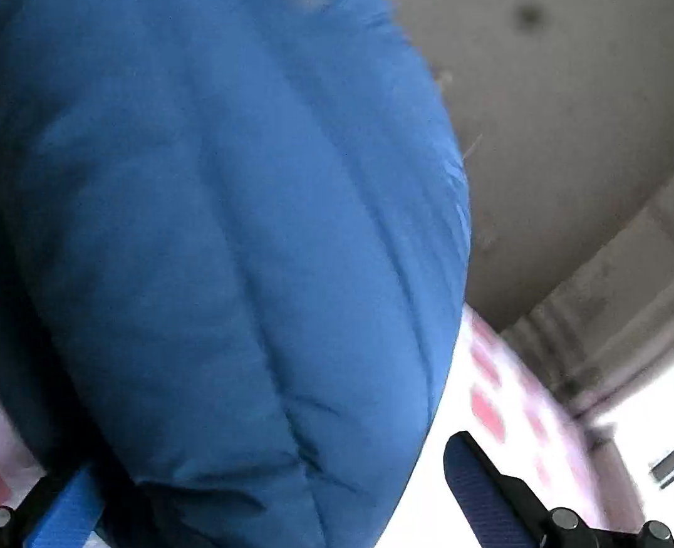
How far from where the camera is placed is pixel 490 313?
124.4cm

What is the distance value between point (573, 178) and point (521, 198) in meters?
0.20

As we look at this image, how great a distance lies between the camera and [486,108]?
3.595 feet

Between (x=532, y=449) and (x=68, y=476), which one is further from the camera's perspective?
(x=532, y=449)

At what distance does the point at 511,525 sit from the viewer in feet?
0.22

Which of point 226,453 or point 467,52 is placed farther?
point 467,52

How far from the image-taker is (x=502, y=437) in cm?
30.8

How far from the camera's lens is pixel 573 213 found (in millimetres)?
1083

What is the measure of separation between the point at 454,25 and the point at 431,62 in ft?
0.56

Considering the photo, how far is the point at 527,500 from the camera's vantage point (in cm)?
7.0

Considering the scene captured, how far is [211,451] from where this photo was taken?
0.06 metres

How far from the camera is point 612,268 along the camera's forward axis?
0.84m

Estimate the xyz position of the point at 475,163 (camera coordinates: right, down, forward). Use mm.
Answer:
(444, -361, 1150)

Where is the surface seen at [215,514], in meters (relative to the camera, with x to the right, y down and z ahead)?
(-0.021, 0.044, 0.058)

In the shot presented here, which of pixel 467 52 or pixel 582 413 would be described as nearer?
pixel 582 413

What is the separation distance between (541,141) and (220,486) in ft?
4.29

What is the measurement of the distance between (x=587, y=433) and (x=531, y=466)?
37.8 cm

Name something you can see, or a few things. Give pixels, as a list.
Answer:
- jacket (219, 229)
